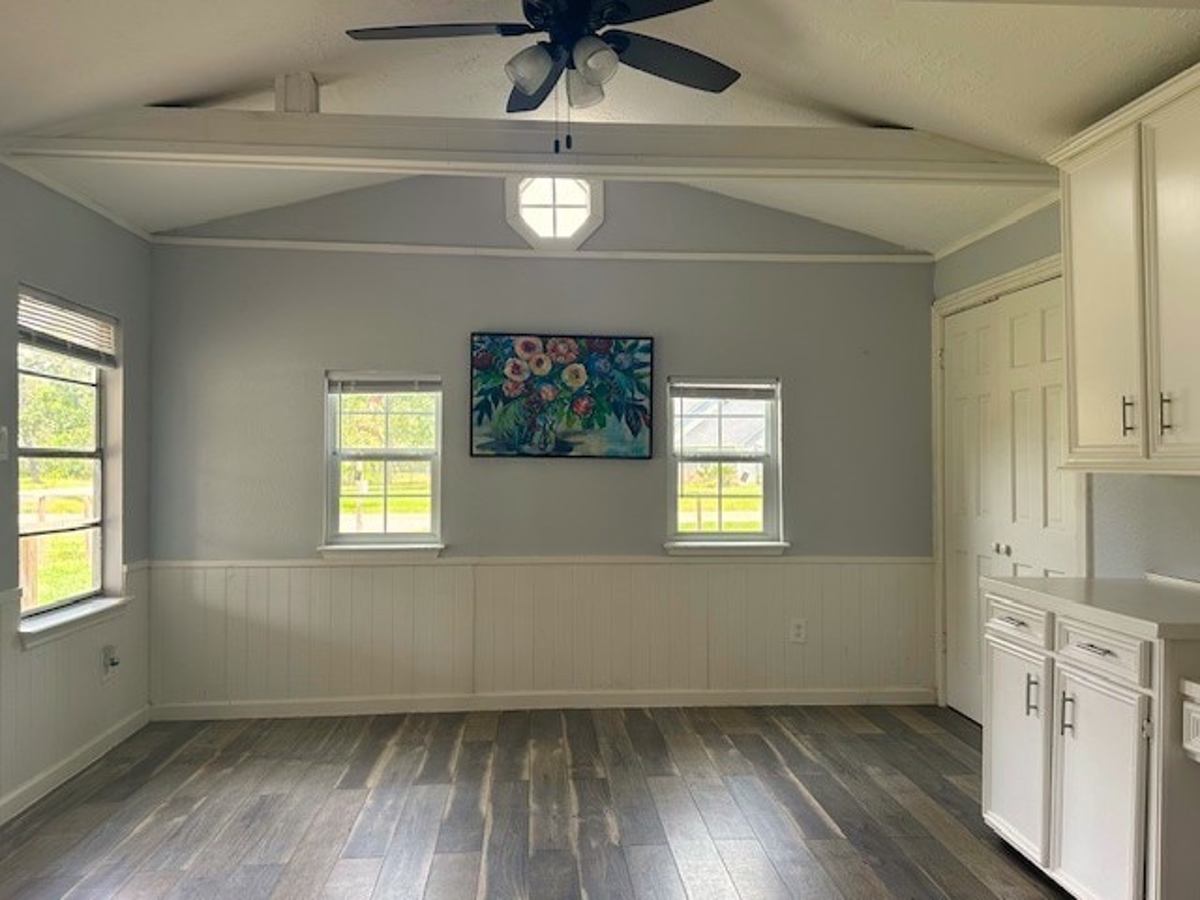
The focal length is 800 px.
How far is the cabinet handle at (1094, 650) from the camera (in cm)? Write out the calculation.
Opposite edges: (1078, 644), (1116, 656)
Physical size ≈ 11.7 cm
Apparent size = sqrt((1116 - 1078)^2 + (656 - 644)^2) = 40 px
Distance = focal length * physical size / apparent size = 800 * 11.7 / 40 = 234.0 cm
